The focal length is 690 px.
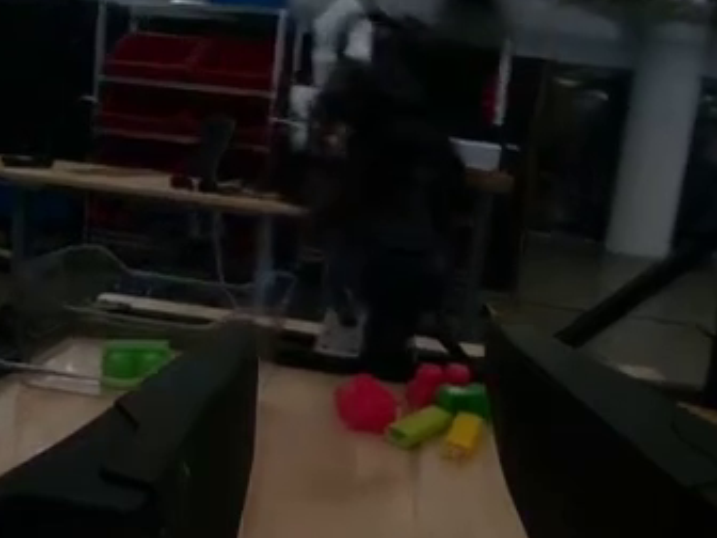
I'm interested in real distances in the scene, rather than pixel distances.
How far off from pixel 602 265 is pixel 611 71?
4.055 feet

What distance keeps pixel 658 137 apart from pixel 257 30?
263.9cm

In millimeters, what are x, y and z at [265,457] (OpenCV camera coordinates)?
(-76, 153, 568)

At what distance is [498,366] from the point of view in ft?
0.334

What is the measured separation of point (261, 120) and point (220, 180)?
1.345 ft

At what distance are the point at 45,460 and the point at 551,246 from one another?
456.8 centimetres

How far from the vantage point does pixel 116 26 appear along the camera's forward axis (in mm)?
3629

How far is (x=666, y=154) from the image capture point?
4492 millimetres

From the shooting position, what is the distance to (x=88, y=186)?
2708 millimetres

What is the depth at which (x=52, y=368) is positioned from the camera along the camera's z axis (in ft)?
2.222

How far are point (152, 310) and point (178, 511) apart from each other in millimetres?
824

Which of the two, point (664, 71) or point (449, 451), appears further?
point (664, 71)

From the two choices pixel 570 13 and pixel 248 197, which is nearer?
pixel 248 197

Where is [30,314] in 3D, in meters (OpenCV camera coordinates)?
(-0.347, 0.049, 0.715)

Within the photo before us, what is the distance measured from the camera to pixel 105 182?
2.811 metres

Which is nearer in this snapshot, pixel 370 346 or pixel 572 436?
pixel 572 436

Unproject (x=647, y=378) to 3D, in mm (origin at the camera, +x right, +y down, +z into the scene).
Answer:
(336, 127, 834)

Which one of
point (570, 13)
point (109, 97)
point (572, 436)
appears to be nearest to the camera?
point (572, 436)

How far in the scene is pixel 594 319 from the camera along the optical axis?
766mm

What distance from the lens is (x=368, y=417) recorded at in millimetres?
638

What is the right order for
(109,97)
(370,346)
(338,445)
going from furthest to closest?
(109,97) → (370,346) → (338,445)

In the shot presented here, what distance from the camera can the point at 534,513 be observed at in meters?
0.091

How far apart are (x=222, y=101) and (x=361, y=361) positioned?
2.860 m
